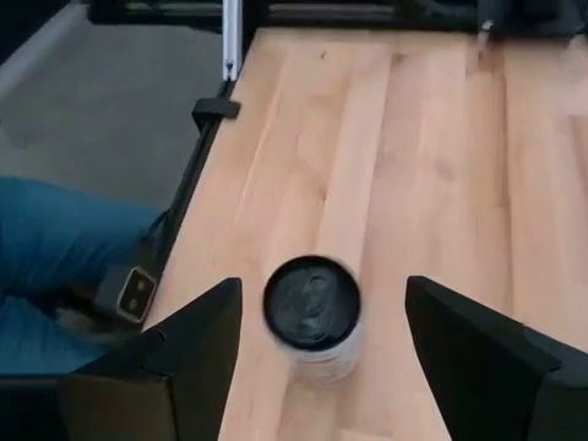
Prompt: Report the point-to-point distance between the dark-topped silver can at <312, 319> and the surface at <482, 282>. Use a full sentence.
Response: The dark-topped silver can at <312, 319> and the surface at <482, 282> are 8.7 in apart.

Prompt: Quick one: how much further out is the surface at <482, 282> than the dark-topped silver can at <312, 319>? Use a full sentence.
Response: In this image, the surface at <482, 282> is behind the dark-topped silver can at <312, 319> by roughly 6.0 in.

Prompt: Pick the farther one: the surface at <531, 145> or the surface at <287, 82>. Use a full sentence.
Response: In terms of distance to the camera, between the surface at <531, 145> and the surface at <287, 82> the larger belongs to the surface at <287, 82>.

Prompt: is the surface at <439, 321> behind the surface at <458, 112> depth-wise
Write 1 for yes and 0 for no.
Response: 0

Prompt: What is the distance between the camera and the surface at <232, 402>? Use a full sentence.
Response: The range from the camera to the surface at <232, 402> is 13.4 in.

